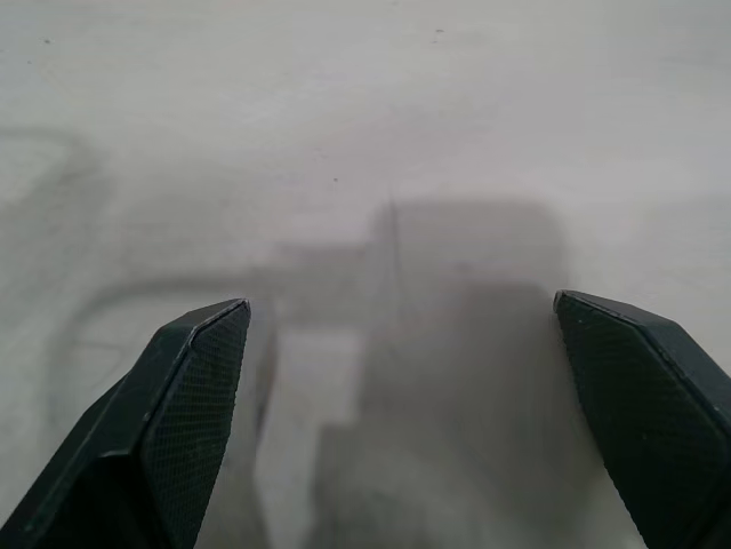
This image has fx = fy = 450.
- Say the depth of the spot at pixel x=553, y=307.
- approx. 4.1 inches
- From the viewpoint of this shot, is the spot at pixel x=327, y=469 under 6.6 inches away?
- yep
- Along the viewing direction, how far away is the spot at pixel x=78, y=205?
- approx. 5.5 inches
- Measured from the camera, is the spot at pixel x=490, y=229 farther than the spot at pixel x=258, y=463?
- yep
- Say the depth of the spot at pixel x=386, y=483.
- approx. 3.5 inches
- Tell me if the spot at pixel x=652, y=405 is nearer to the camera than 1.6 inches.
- nope
